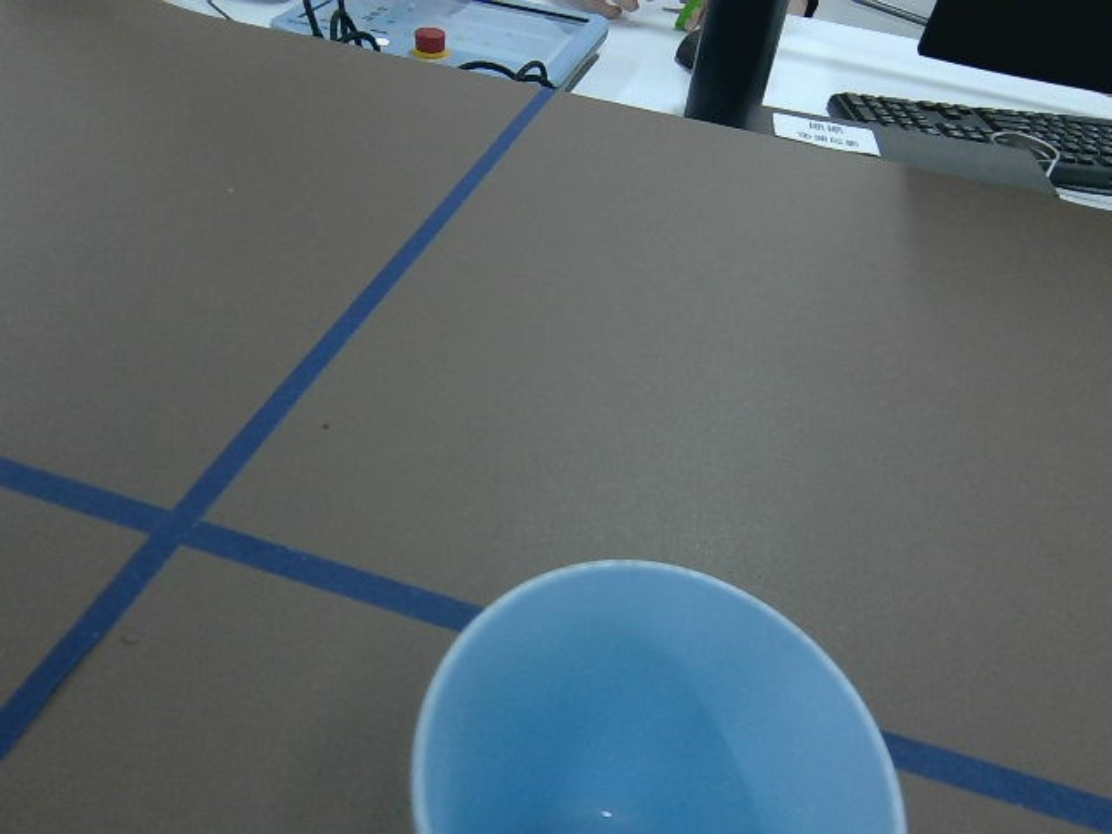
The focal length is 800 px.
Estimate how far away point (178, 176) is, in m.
0.405
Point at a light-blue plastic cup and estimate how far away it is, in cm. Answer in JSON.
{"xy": [622, 695], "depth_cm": 18.3}
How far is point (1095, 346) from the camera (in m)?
0.377
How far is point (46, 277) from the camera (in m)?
0.335
